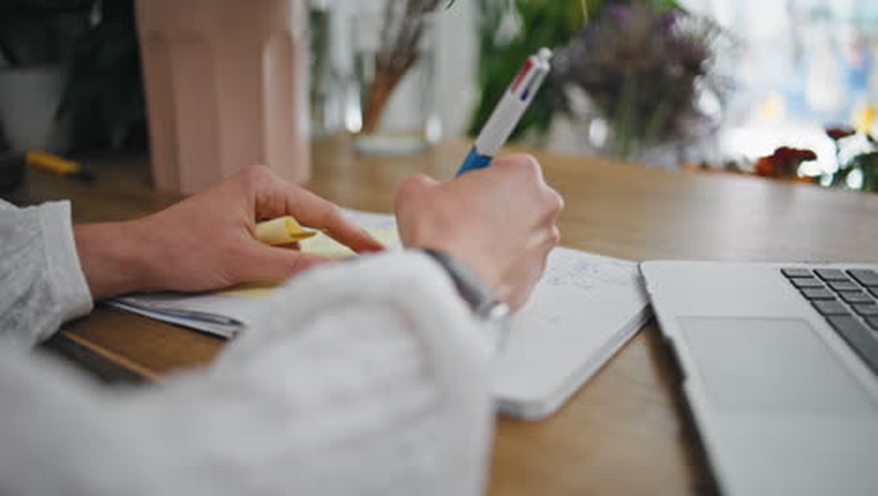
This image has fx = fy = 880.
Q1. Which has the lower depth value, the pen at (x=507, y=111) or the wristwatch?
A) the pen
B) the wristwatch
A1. B

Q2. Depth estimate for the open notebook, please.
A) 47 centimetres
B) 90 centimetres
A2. A

